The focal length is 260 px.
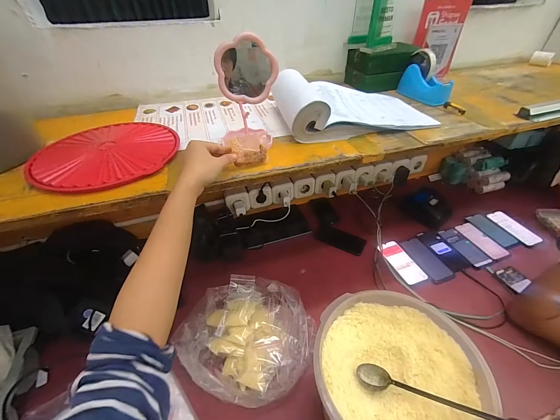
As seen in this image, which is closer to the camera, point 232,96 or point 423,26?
point 232,96

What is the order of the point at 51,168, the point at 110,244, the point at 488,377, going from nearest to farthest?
1. the point at 488,377
2. the point at 51,168
3. the point at 110,244

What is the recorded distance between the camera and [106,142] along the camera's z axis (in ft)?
1.616

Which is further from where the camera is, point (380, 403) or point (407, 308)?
point (407, 308)

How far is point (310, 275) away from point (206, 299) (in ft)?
1.061

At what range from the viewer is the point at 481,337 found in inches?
24.86

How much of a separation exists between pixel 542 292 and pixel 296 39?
0.891 metres

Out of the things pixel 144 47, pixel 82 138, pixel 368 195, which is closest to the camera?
pixel 82 138

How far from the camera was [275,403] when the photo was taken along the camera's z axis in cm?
54.1

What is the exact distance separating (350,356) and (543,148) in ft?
3.807

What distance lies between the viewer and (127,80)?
0.662 metres

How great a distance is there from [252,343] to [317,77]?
2.529 feet

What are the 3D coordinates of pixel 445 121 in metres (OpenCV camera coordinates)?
(0.381, -0.204, 0.600)

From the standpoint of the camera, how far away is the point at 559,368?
576mm

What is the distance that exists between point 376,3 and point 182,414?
1026mm

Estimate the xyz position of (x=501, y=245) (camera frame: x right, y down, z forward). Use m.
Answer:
(0.745, 0.120, 0.876)

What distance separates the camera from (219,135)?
567 millimetres

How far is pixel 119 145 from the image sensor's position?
48.5 cm

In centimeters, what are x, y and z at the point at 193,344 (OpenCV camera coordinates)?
(-18.4, 28.7, 55.6)

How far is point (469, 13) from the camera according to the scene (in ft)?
2.918

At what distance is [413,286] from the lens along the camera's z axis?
753 mm

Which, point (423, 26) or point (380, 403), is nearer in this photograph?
point (380, 403)

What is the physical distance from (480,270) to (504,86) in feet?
1.827
